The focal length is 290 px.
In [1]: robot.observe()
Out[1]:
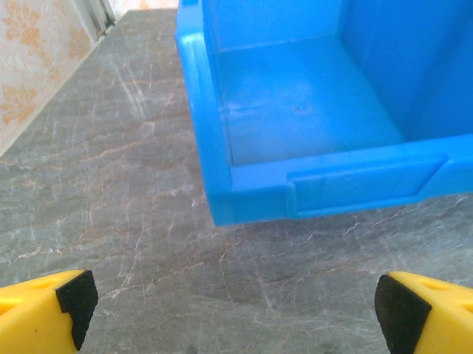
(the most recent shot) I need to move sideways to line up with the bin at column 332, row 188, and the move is 1.8 inches right.
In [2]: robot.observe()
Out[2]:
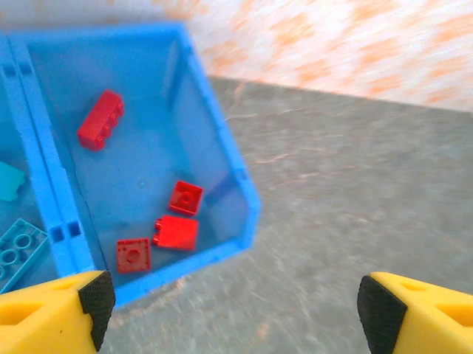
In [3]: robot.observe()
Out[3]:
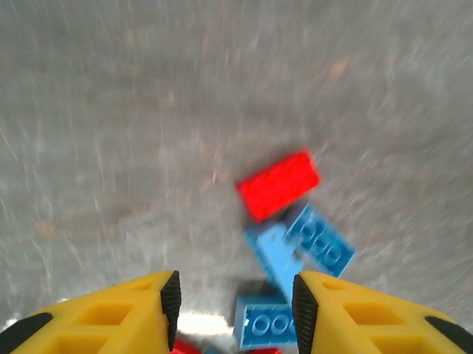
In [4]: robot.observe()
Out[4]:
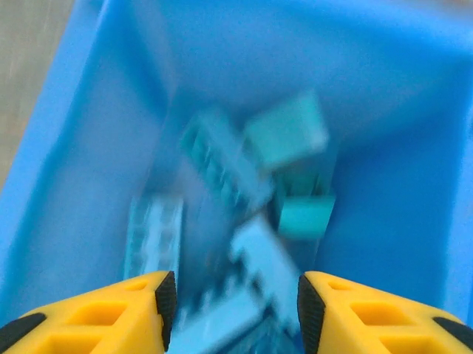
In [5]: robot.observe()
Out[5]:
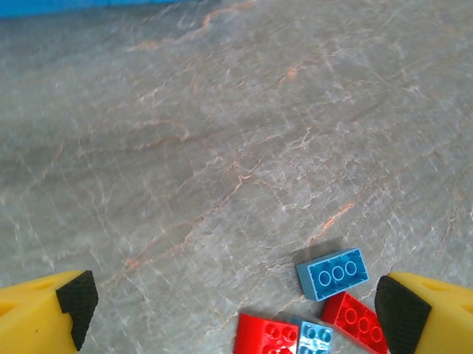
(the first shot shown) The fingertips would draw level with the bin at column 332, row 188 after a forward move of 2.1 inches.
